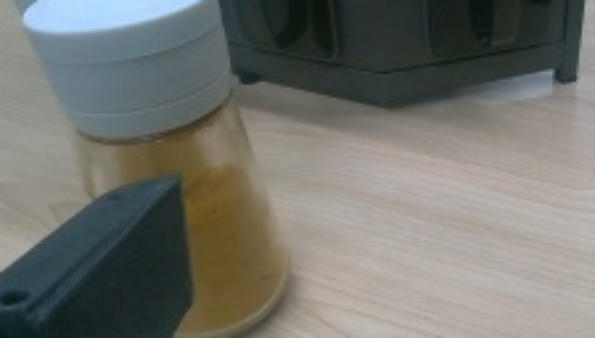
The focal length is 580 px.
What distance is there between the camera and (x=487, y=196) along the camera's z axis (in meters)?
0.303

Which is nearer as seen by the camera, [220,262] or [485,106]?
[220,262]

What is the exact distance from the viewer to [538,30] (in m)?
0.357

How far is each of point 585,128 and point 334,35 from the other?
17.2 cm

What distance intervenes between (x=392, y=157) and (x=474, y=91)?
9.9cm

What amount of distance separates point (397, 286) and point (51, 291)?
211mm

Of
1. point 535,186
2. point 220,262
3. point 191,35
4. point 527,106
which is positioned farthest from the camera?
point 527,106

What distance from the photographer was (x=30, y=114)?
47.7cm

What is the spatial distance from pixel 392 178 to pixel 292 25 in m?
0.128

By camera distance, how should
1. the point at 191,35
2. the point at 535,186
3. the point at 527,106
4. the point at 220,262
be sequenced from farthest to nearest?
the point at 527,106 → the point at 535,186 → the point at 220,262 → the point at 191,35

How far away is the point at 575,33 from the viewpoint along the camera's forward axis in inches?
14.21

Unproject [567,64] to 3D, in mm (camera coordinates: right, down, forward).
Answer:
(188, -73, 377)

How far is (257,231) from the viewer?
236mm

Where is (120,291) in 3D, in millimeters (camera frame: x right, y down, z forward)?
(-22, 16, 79)

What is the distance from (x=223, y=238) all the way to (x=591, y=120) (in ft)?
0.836

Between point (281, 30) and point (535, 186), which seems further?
point (281, 30)

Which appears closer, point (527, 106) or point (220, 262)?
point (220, 262)

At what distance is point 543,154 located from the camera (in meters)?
0.325

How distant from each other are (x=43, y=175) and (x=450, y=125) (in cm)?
26.4

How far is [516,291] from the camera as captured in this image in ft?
0.808

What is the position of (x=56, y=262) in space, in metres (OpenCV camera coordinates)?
(-0.028, 0.011, 0.073)

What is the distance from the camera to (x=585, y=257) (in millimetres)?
254

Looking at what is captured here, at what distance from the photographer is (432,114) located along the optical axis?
381mm
